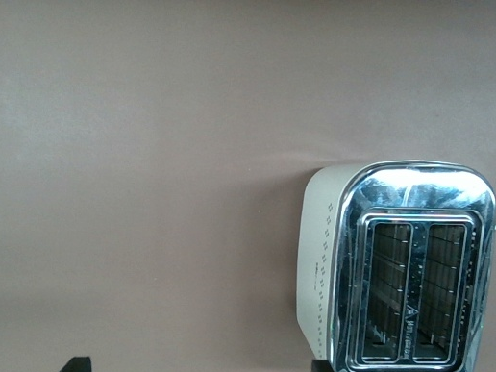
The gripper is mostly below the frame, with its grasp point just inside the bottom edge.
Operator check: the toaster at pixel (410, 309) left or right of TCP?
right
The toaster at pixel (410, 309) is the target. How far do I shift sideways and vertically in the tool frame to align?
18.9 cm right, then 3.8 cm down
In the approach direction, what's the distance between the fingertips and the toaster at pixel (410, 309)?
approx. 19.2 cm
